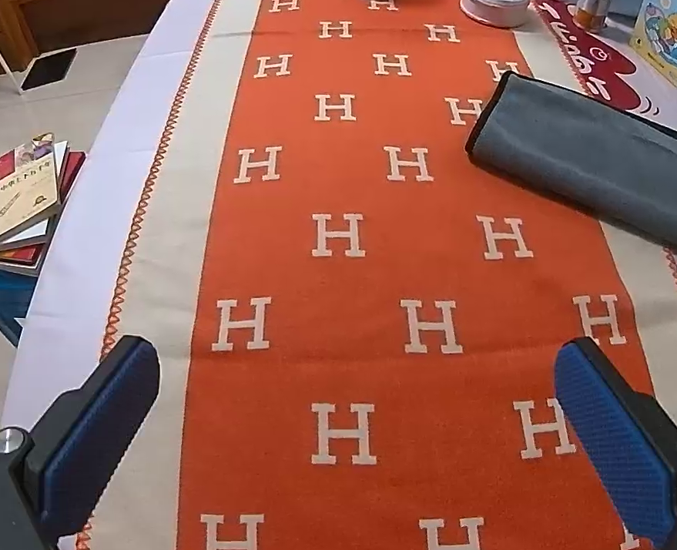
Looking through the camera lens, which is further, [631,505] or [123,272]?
[123,272]

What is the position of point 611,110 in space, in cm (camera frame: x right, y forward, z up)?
(33.9, 48.9, 19.3)

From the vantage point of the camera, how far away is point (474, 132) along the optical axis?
1.457 feet

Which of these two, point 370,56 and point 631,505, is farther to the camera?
point 370,56

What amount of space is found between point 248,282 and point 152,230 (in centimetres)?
11.6

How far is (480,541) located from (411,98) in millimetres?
457

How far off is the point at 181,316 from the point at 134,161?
0.675 feet

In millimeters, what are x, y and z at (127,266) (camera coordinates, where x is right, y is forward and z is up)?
(-195, 408, 4)

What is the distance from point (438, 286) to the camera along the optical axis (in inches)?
15.36

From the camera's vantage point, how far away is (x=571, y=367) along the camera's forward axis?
0.108m

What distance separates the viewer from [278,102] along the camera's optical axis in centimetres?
51.9

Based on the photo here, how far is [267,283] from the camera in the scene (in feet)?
1.302

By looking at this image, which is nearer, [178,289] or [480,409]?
[480,409]

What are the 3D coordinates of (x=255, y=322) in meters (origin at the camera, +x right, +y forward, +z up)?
(-0.067, 0.378, -0.039)

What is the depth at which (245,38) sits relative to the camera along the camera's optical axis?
59.8cm

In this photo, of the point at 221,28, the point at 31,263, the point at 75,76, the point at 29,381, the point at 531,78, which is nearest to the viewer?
the point at 29,381

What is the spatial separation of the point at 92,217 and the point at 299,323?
247mm

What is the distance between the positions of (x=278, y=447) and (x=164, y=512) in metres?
0.100

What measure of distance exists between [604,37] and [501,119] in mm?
351

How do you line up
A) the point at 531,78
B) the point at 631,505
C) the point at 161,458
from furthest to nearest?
1. the point at 531,78
2. the point at 161,458
3. the point at 631,505

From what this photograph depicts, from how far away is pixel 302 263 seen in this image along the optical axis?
407mm

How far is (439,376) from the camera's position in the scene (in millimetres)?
351

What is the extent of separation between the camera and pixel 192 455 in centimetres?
32.3
